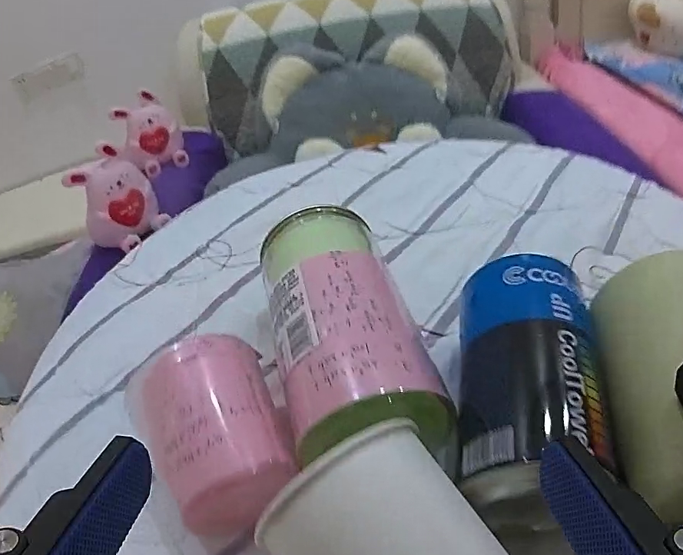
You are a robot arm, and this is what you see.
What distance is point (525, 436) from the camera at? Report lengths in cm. 14.3
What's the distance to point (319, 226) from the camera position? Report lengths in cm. 24.6
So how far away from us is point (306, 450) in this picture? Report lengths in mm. 160
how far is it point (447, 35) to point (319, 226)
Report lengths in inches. 33.1
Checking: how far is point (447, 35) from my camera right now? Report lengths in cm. 89.2
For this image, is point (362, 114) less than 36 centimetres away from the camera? Nope
